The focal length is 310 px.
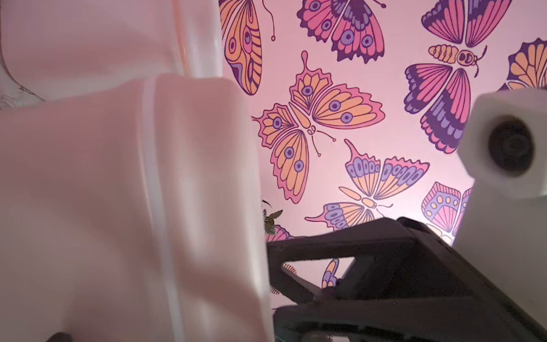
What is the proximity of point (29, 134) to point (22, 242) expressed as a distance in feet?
0.097

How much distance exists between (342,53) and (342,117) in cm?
10.9

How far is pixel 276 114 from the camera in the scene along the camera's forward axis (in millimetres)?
632

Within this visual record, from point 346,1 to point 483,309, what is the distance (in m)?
0.576

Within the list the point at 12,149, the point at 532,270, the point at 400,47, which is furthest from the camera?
the point at 400,47

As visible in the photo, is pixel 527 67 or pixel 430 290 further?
pixel 527 67

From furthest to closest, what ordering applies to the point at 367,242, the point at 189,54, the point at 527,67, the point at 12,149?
the point at 527,67 → the point at 189,54 → the point at 367,242 → the point at 12,149

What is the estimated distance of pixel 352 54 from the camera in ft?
2.079

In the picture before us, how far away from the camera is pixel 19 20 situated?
0.608 feet

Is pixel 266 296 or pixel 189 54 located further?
pixel 189 54

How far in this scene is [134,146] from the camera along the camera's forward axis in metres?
0.075

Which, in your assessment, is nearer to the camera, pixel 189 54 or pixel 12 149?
pixel 12 149

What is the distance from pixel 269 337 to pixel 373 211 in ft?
2.108

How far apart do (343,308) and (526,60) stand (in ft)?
2.371

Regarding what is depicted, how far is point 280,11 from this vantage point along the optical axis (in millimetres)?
591

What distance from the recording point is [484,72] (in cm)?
68.3

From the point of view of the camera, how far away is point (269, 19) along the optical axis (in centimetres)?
59.0

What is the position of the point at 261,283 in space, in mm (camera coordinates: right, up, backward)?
(-4, -30, -93)

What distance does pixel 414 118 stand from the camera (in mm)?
681

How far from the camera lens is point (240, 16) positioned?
579 mm

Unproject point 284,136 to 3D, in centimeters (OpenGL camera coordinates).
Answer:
(1.4, 6.4, -64.4)

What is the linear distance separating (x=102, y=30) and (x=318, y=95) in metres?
0.489

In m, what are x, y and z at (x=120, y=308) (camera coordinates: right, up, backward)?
(-0.044, -0.037, -0.082)
